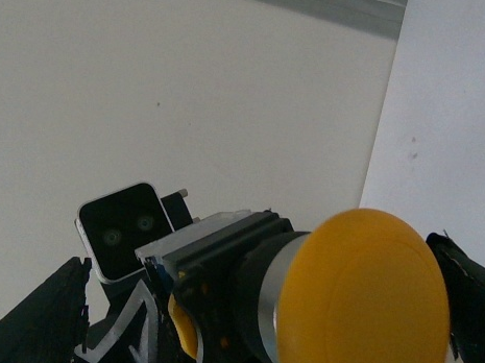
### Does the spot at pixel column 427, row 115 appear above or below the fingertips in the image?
above

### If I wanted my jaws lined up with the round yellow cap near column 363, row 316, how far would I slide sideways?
0.019 m to the right

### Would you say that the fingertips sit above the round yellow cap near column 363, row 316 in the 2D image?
yes

